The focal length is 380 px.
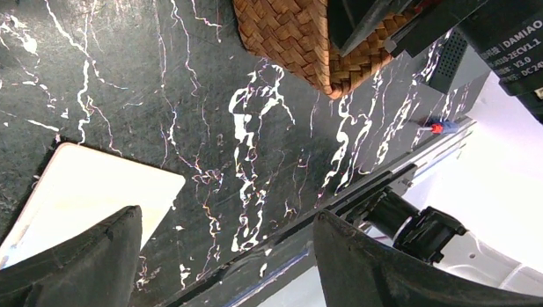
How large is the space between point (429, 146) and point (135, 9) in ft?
1.925

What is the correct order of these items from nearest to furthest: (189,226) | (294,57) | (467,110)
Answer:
(294,57) < (189,226) < (467,110)

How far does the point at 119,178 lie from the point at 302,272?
41.5cm

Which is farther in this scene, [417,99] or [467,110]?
[467,110]

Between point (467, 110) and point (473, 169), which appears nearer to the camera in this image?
point (467, 110)

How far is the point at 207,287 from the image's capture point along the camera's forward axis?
0.423 metres

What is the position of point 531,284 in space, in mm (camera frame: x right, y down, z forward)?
(272, 138, 420)

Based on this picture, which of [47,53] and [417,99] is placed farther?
[417,99]

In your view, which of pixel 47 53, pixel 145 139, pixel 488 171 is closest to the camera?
pixel 47 53

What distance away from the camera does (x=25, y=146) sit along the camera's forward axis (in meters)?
0.194

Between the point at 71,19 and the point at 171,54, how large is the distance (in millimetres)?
62

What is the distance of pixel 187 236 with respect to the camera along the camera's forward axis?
0.340m

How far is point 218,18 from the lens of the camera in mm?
238

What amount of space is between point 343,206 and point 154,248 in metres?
0.318

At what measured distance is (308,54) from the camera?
213mm

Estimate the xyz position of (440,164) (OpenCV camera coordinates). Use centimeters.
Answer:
(32.8, 2.3, 77.9)

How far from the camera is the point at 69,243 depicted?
0.097 meters

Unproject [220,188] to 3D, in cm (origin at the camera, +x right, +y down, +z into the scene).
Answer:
(-4.6, 3.1, 33.5)

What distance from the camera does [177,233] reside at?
0.327 metres

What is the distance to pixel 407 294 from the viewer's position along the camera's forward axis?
0.237 feet

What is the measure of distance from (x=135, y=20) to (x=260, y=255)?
0.337m

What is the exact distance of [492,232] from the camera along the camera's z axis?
2.708ft

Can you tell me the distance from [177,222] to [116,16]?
182 millimetres
